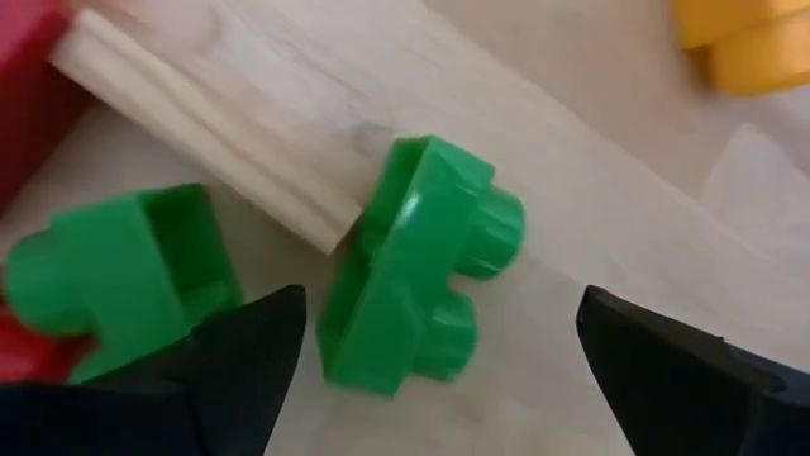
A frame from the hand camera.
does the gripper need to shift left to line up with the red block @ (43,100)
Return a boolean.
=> True
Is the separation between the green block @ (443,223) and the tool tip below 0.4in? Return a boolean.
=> False
